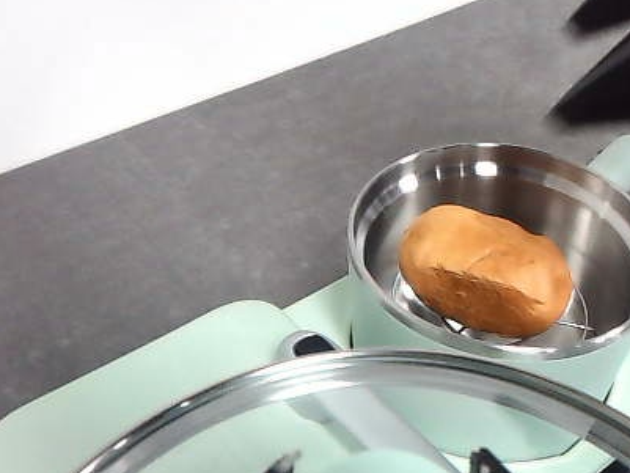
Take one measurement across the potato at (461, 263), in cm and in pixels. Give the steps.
Real size ≈ 9.0 cm
Endpoints: (402, 237), (566, 309)
Size in the image = √((566 − 402)² + (309 − 237)²) = 179 px
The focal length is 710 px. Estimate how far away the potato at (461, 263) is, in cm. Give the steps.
Distance = focal length × real size / size in the image = 710 × 9.0 / 179 = 35.7 cm
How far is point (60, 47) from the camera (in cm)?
57.5
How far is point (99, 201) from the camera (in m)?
0.580
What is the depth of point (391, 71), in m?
0.734
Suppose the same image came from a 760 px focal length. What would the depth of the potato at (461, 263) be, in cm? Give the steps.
Distance = focal length × real size / size in the image = 760 × 9.0 / 179 = 38.2 cm
